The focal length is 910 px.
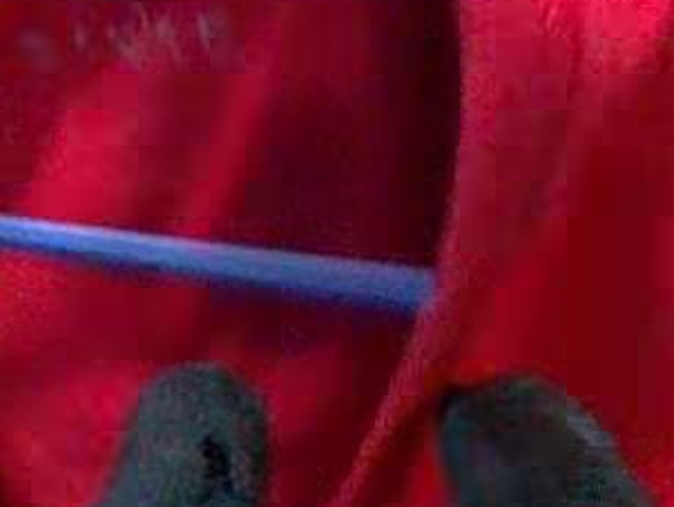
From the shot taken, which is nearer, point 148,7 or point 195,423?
point 195,423

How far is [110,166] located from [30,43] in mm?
21

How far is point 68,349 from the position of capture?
146 mm

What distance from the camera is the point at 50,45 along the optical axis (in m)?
0.128

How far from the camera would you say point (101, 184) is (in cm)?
13.5

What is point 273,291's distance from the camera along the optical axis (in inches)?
5.20

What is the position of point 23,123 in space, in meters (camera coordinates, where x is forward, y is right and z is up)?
(0.133, -0.047, 0.020)

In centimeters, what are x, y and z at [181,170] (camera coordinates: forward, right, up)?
(13.2, -2.3, 1.2)

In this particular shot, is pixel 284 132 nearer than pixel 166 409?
No

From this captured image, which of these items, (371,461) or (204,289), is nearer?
(371,461)

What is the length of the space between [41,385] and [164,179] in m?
0.046

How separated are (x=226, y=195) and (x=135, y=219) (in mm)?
16

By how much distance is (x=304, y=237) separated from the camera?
12.8 cm

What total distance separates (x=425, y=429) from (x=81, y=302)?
67 millimetres

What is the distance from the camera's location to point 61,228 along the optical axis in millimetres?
138

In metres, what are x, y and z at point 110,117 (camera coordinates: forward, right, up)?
(0.131, -0.034, 0.020)

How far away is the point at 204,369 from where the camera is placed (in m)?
0.090

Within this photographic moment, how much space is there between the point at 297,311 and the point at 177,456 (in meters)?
0.058

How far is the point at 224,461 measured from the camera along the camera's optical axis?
77 mm

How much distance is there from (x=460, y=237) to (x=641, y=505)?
0.106ft

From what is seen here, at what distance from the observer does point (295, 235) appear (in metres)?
0.129
